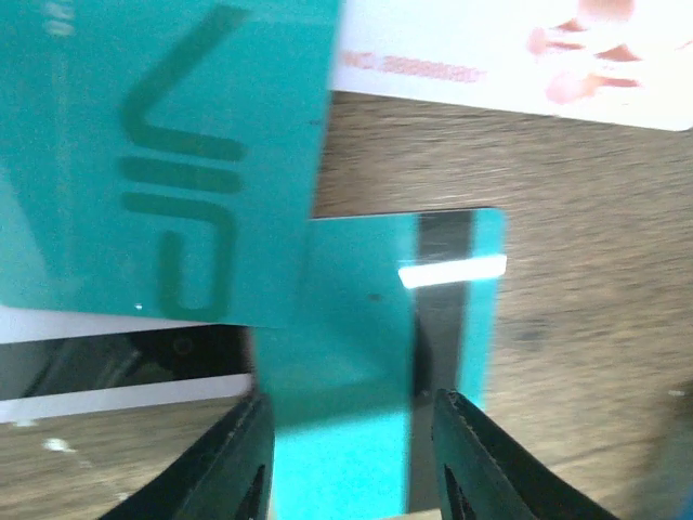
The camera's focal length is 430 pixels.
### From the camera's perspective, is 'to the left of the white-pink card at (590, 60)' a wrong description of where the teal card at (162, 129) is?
No.

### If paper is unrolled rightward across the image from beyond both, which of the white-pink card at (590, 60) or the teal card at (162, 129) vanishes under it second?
The white-pink card.

